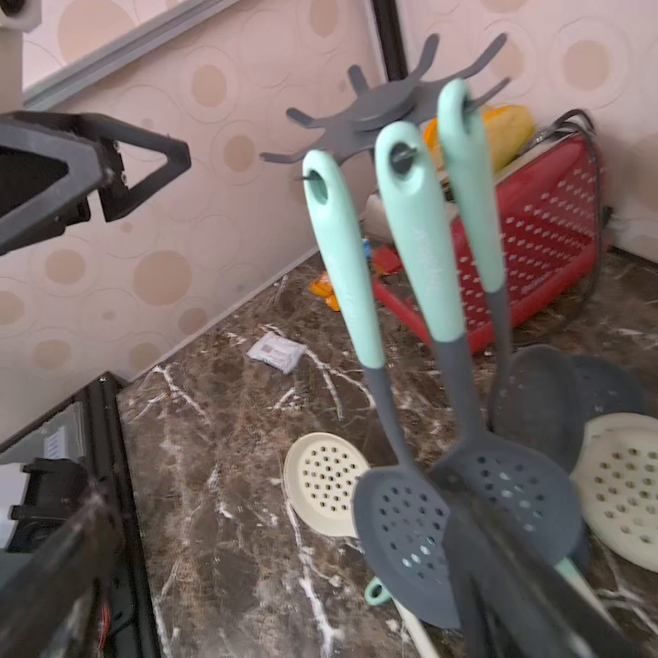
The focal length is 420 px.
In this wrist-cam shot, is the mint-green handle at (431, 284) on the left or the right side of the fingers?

right

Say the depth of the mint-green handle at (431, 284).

around 7.0 inches

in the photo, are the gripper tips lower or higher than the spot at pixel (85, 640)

higher

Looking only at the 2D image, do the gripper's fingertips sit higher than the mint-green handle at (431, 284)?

no

